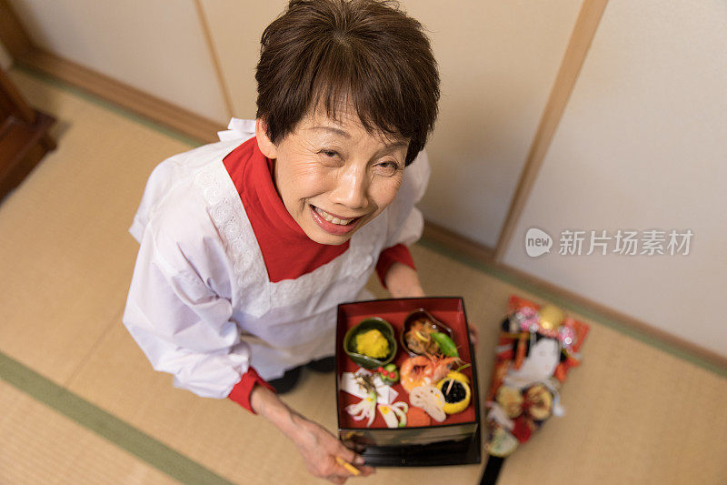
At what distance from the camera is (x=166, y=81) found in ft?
6.57

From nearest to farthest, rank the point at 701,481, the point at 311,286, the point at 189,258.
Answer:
1. the point at 189,258
2. the point at 311,286
3. the point at 701,481

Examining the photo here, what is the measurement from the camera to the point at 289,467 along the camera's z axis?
5.34ft

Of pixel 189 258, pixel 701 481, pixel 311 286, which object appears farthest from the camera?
pixel 701 481

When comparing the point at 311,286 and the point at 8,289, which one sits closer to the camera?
the point at 311,286

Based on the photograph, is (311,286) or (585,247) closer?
(311,286)

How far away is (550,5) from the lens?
3.59 feet

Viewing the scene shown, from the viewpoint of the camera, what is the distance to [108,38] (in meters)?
1.93

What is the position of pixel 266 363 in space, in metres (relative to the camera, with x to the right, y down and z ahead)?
(-0.24, 0.30, 1.44)

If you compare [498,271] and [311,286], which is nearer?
[311,286]

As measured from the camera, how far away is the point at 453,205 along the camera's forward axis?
1.81 meters

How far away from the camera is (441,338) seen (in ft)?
3.45

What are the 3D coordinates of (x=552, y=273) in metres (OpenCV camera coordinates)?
(0.59, 0.10, 1.82)

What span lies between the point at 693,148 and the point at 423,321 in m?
0.66

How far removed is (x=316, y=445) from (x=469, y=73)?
857mm

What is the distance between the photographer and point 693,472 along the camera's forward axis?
1.62 metres

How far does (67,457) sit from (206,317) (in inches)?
37.3

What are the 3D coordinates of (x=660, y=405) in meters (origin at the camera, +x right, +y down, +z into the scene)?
(0.86, 0.47, 1.71)

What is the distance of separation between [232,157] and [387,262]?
19.7 inches

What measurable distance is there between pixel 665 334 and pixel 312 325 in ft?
3.78

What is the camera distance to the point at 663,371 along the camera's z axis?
1753mm

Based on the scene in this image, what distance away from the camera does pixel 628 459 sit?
164cm

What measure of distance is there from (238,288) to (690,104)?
0.92 meters
